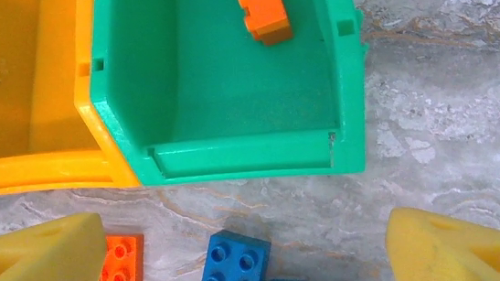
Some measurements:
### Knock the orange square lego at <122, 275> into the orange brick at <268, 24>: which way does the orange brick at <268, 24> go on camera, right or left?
right

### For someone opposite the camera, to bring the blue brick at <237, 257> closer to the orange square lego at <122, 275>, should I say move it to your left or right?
right

